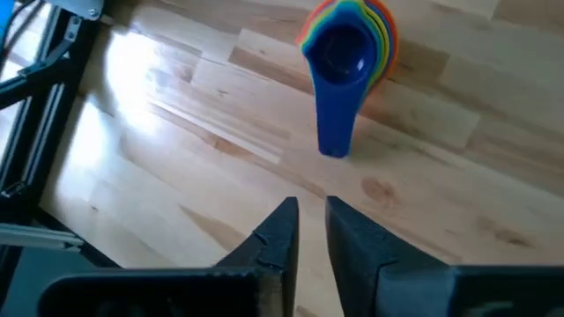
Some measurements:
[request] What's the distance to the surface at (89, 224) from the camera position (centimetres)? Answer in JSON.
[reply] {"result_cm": 41.7}
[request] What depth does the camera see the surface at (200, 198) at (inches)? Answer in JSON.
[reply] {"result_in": 14.3}
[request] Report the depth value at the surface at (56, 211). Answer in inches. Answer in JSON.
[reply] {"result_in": 17.2}
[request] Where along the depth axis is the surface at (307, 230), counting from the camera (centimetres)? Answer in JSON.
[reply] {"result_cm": 32.2}
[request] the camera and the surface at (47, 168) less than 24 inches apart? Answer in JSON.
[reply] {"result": true}
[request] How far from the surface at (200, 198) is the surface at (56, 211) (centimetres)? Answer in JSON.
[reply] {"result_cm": 25.9}
